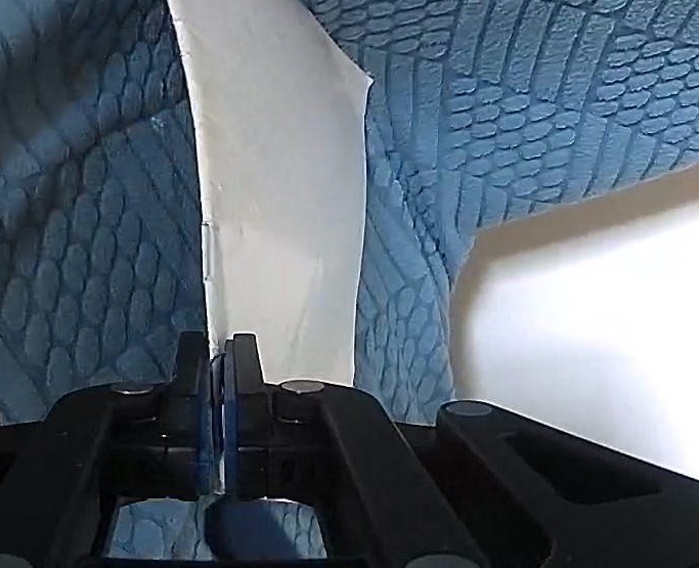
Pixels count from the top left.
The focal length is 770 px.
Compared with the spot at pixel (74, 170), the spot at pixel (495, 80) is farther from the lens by 11.9 cm.
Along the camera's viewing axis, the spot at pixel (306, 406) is 11.0 cm out.
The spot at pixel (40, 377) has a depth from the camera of 18.8 cm.
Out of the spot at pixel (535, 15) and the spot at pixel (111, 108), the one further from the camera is the spot at pixel (535, 15).
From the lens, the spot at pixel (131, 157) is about 22.1 cm away.
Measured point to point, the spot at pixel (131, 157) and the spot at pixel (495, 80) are 17.3 cm apart.
